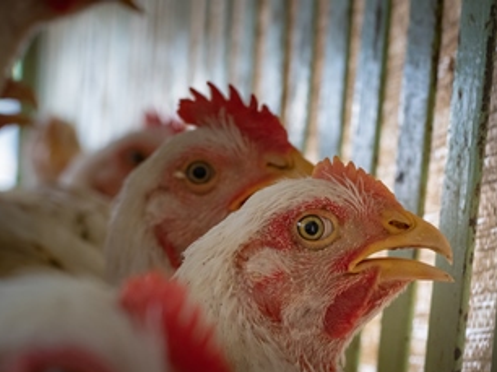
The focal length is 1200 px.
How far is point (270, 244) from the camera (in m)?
0.312
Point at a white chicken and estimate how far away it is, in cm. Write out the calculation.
Location: (197, 181)
Endpoints: (108, 263), (270, 112)
Span in the image = √((270 − 108)² + (263 − 112)²) = 221 px
Real span ≈ 7.5 cm
Depth = focal length × real span / span in the image = 1200 × 7.5 / 221 = 40.7 cm
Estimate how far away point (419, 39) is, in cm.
36.9
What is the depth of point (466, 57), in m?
0.333
